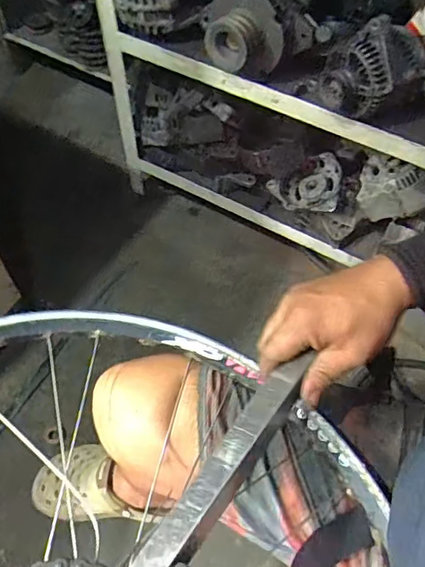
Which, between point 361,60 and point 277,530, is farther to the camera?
point 361,60

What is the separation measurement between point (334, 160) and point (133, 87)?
46.3cm

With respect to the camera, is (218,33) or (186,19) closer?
(218,33)

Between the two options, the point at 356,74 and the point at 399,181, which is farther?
the point at 399,181

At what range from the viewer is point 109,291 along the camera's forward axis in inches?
44.81

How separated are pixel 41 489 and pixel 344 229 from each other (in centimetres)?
76.1

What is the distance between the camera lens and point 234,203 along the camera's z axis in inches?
46.16

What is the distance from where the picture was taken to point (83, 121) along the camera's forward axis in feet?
5.002

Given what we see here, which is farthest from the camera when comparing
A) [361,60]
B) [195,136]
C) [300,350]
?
[195,136]

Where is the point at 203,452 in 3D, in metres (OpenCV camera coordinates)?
(-0.007, 0.148, 0.461)

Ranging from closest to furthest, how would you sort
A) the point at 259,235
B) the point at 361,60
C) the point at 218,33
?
the point at 361,60, the point at 218,33, the point at 259,235

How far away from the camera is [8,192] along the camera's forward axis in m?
1.479

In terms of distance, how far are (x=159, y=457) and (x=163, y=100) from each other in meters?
0.859

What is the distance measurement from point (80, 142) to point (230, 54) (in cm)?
72.1

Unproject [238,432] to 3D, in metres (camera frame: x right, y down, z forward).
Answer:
(0.021, 0.118, 0.418)

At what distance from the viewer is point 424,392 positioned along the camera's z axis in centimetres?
105.1

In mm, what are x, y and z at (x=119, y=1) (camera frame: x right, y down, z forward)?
(-164, -498, 900)

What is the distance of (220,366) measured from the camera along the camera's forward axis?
0.509 metres

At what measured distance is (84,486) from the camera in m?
0.915

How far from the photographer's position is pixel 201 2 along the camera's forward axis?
35.80 inches

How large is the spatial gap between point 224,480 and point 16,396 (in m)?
0.809

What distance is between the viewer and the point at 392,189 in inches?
37.88

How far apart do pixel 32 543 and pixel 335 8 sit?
1162 mm
